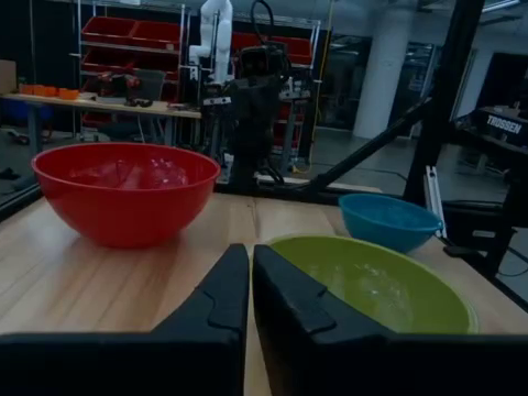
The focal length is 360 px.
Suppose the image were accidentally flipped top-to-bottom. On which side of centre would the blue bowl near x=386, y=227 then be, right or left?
Right.

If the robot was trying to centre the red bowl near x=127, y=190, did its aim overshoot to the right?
Yes.

